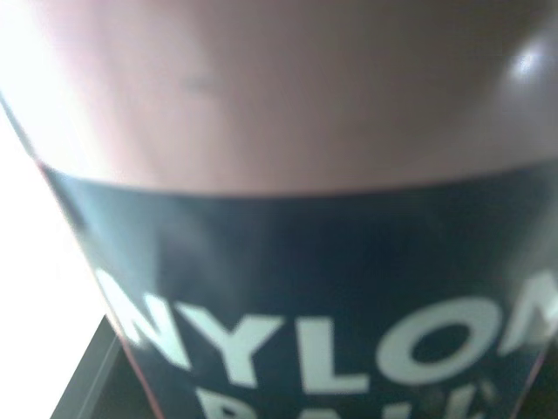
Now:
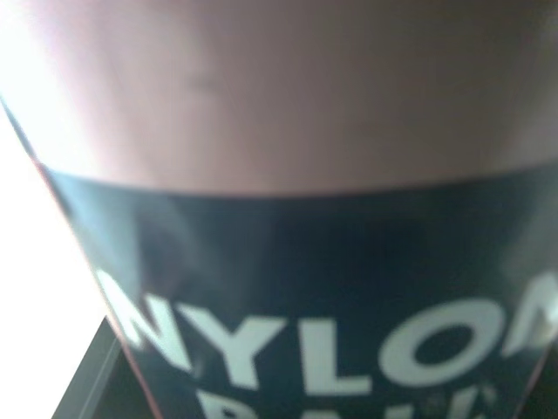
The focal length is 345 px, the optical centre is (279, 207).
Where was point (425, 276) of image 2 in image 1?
on the gripper
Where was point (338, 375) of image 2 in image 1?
moved
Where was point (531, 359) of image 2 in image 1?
on the gripper
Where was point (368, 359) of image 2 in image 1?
on the gripper
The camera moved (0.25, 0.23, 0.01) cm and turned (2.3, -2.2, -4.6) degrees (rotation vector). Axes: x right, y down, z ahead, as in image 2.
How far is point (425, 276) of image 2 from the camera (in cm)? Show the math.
In image 1: it moves with the camera, so can't triangulate
Depth by eye ≈ 6.6 cm
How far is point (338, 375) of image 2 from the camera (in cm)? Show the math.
In image 1: it moved, so can't triangulate
Depth by eye ≈ 8.3 cm
